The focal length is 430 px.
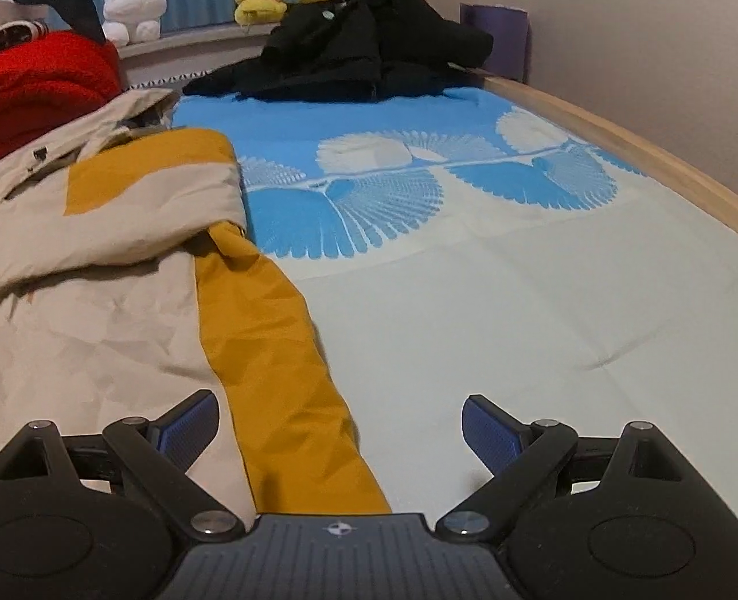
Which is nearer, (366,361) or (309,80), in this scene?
(366,361)

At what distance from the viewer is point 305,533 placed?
55 mm

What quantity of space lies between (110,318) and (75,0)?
2.989 ft

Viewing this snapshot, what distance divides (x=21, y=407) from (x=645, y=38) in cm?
132.0

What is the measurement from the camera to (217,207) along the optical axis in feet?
1.182

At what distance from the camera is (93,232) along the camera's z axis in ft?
1.104

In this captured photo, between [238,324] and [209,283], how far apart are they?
0.187 ft

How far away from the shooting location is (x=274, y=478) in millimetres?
189

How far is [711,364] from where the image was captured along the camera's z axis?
0.856 feet

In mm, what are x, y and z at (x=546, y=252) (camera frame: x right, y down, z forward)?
(164, -43, 370)

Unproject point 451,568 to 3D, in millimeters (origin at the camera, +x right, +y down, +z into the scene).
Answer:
(11, 35, 48)

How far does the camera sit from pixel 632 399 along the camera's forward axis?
239 mm

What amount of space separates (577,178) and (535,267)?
256 mm

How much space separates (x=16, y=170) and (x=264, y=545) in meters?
0.665

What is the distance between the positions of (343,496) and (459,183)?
1.274 ft

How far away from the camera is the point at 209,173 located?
1.332ft

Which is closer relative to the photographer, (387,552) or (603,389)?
(387,552)

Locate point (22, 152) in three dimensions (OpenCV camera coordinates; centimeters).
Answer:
(-52.1, -22.5, 46.5)

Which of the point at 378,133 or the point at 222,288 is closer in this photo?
the point at 222,288

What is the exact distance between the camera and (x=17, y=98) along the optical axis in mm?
536

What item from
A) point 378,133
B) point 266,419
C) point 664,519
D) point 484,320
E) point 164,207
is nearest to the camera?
point 664,519

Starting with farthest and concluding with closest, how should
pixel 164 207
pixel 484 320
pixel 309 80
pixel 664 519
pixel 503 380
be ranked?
pixel 309 80 → pixel 164 207 → pixel 484 320 → pixel 503 380 → pixel 664 519

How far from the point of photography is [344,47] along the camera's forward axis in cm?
81.1
